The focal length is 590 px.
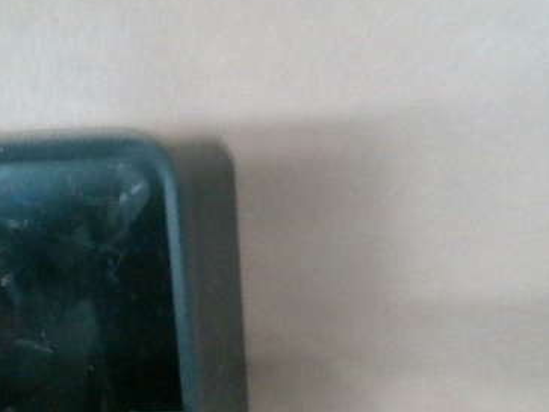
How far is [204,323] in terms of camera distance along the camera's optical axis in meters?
0.167

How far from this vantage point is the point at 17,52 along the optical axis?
23.3 centimetres

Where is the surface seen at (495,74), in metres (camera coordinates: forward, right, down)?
(0.211, 0.076, -0.045)

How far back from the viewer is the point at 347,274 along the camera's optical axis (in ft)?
0.760

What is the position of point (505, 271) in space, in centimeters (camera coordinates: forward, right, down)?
(22.3, 8.6, 2.5)

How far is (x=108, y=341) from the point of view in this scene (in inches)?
8.88

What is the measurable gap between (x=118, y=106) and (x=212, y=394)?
122 mm

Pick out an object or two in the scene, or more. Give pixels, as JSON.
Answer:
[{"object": "box wall", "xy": [206, 337]}]

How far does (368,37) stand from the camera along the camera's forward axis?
215 mm

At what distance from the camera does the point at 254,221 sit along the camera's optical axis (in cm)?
23.2

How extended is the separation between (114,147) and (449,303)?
140 mm

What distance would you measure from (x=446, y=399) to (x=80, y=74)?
0.196 m

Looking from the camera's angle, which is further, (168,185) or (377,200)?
(377,200)

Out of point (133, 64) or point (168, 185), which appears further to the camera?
point (133, 64)

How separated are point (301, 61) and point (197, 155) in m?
0.052

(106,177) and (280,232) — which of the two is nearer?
(106,177)

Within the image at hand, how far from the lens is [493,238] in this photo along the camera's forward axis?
0.725ft

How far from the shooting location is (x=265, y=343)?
241 mm
